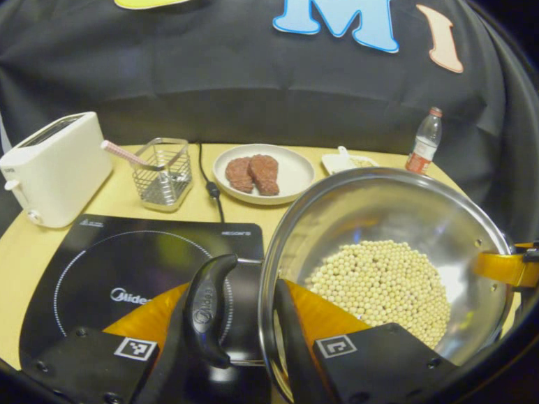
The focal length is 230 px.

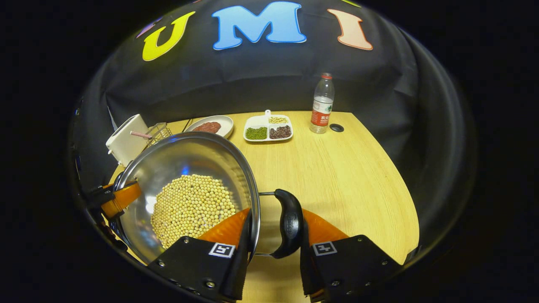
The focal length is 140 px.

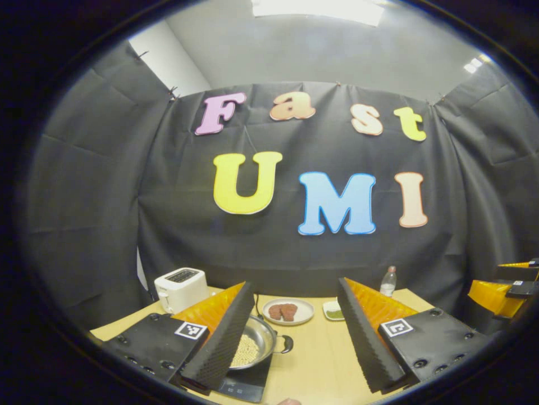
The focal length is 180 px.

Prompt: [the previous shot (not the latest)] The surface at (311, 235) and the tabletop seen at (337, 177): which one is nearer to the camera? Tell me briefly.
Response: The surface at (311, 235) is the nearer one.

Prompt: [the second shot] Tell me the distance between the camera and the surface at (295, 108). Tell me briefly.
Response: Depth: 0.550 m.

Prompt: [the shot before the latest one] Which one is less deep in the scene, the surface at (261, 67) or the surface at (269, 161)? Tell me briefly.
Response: The closer one is the surface at (269, 161).

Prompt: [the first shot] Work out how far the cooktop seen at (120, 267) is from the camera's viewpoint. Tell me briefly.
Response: The depth is 0.212 m.

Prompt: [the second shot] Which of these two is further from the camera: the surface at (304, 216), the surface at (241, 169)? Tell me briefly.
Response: Probably the surface at (241, 169).

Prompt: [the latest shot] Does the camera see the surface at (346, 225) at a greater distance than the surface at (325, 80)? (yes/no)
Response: No

